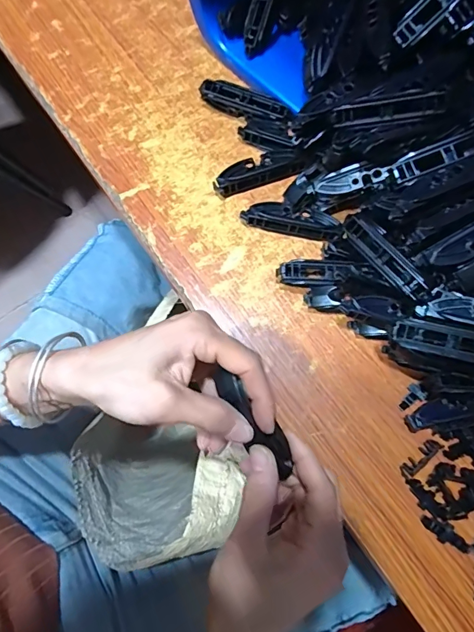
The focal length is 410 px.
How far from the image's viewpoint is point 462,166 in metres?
0.262

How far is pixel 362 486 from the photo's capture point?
0.294 m

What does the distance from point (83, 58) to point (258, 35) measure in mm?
159

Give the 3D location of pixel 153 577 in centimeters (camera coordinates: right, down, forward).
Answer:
(-8.1, 25.3, 39.4)

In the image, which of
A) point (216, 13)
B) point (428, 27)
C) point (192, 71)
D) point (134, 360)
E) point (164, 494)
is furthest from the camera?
point (164, 494)

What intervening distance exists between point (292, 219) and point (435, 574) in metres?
0.275

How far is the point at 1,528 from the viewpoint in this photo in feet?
1.001

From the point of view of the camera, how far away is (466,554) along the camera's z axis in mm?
282

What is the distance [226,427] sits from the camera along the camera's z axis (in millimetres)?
225

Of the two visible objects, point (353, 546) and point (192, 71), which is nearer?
point (192, 71)

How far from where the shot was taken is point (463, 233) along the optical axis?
0.871ft

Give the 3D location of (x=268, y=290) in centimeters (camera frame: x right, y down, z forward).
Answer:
(2.5, -2.0, 32.9)

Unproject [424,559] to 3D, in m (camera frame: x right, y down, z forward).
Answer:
(0.130, 0.169, 0.282)

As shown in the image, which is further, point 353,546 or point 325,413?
point 353,546

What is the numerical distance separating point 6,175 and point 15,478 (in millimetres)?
589

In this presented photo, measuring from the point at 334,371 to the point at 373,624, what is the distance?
633 millimetres

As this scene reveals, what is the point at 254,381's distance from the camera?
8.95 inches

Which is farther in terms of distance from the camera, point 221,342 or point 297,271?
point 297,271

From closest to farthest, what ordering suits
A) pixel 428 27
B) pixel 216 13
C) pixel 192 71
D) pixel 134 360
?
pixel 134 360 < pixel 428 27 < pixel 216 13 < pixel 192 71

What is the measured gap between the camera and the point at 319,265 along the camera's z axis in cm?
31.5

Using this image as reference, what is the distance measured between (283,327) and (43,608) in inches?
10.77

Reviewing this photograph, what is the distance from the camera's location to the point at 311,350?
1.045 feet

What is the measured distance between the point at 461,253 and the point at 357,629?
71.0 centimetres
